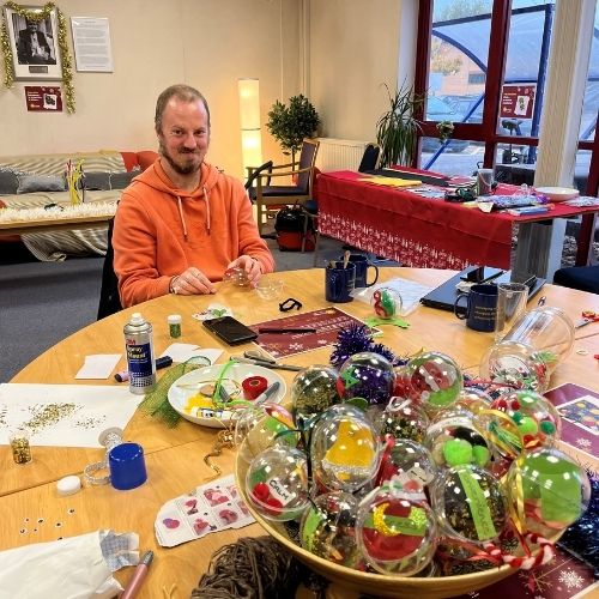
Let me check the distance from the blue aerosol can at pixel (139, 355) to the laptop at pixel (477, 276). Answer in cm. Just about 92.4 cm.
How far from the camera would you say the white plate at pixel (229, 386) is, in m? About 1.655 m.
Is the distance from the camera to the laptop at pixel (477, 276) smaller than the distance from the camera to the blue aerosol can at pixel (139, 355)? No
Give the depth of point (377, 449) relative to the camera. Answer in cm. The camera is 120.4 cm from point (377, 449).
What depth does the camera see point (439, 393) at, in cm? It's about 134.8 cm away.
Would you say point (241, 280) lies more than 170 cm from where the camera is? Yes
